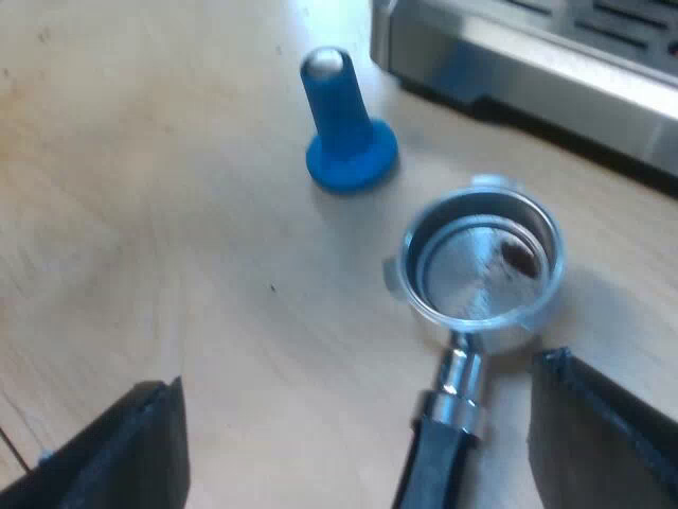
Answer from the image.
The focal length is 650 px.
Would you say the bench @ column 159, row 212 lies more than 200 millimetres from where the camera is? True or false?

true

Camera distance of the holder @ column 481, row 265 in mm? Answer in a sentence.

The depth is 251 millimetres.

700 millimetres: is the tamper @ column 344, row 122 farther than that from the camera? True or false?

false

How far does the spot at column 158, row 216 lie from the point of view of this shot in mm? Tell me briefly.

Looks like 370 millimetres.

